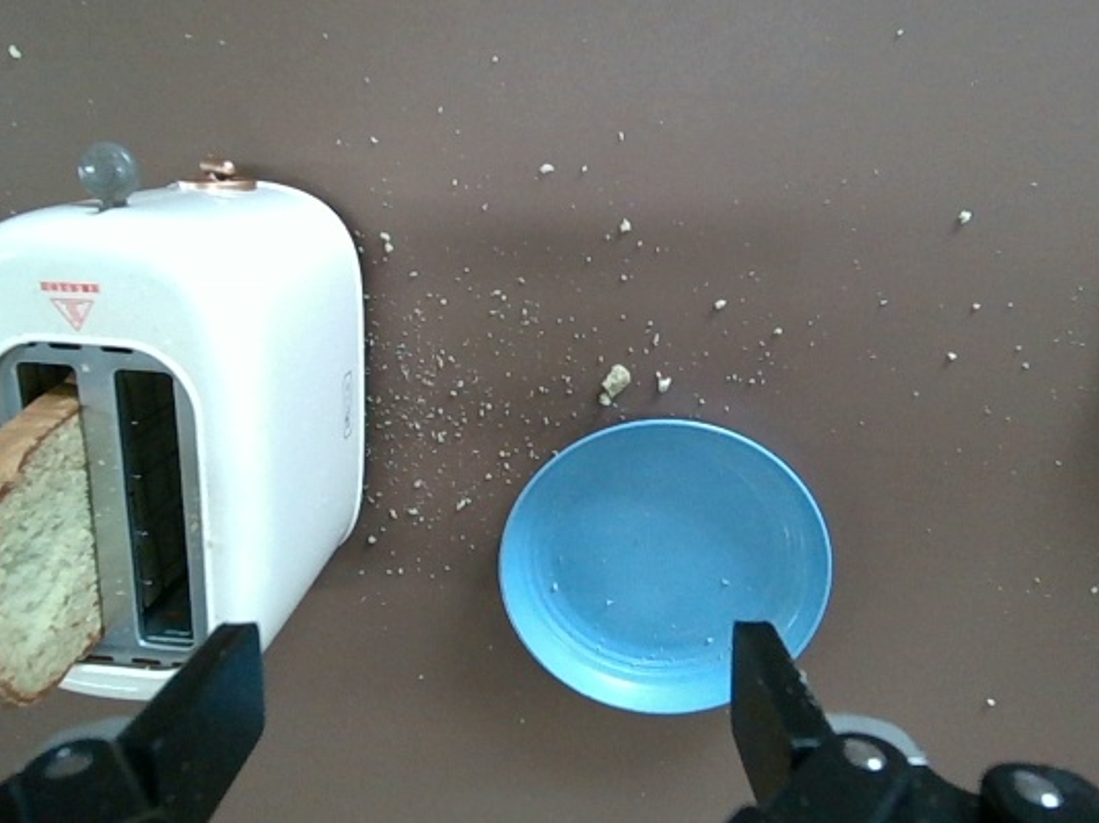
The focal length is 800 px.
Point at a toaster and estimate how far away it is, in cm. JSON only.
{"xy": [256, 369], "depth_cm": 33.0}
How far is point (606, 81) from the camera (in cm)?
43.0
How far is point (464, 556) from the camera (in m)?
0.510
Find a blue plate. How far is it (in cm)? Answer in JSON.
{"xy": [667, 554], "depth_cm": 49.5}
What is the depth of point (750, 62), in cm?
42.3
